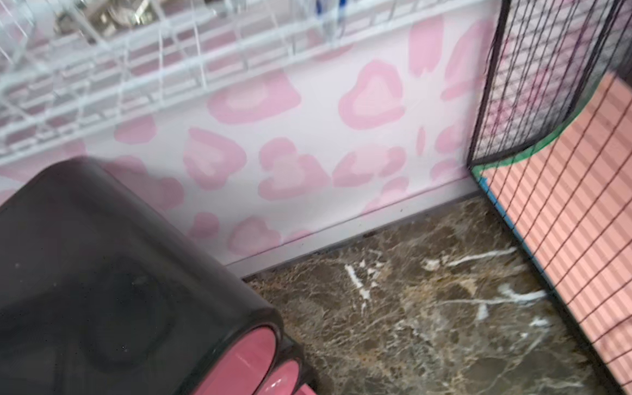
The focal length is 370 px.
Operator: What's the z-distance of the cabinet located at x=37, y=319 from the camera? No need to be exact.
Robot: around 177 millimetres
Operator: What distance is point x=109, y=140 from the camera at? No need to be exact.
Robot: around 268 millimetres
Operator: How far back from the lens is point x=609, y=304? No need to be exact.
Robot: around 285 millimetres
Operator: Straight-line distance, the cabinet located at x=37, y=319 to point x=144, y=137? No need to be exact.
Robot: around 141 millimetres
Operator: Who's farther from the camera here, point x=223, y=233 or point x=612, y=263?
Robot: point x=223, y=233
Operator: Which of point x=596, y=55 or point x=144, y=137 is the shorter distance from the camera?
Robot: point x=144, y=137
